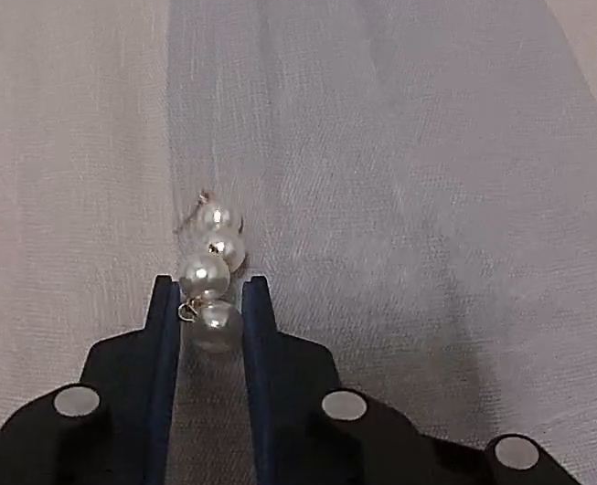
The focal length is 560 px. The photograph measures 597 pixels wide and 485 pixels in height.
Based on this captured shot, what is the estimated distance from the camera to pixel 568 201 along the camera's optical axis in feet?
0.499

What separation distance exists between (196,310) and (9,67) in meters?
0.112

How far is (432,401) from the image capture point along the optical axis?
0.130 metres

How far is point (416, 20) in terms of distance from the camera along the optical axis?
0.586ft

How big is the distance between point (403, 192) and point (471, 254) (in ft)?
0.083

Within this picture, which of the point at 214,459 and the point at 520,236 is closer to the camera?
the point at 214,459

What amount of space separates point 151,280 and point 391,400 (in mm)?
67

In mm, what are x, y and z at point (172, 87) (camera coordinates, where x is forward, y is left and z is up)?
(165, 38, 47)

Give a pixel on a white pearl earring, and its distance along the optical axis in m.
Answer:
(216, 261), 0.136 m

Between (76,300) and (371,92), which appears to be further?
(371,92)

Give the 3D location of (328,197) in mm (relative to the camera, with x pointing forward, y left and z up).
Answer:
(151, -8, 12)

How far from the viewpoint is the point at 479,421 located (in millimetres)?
129

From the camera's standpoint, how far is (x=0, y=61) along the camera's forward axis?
0.170 m

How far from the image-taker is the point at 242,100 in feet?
0.536

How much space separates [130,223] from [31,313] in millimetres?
36

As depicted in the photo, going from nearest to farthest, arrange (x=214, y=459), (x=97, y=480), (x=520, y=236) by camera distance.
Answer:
(x=97, y=480) < (x=214, y=459) < (x=520, y=236)

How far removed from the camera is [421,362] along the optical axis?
0.134 meters

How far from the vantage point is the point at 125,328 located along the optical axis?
0.442 feet
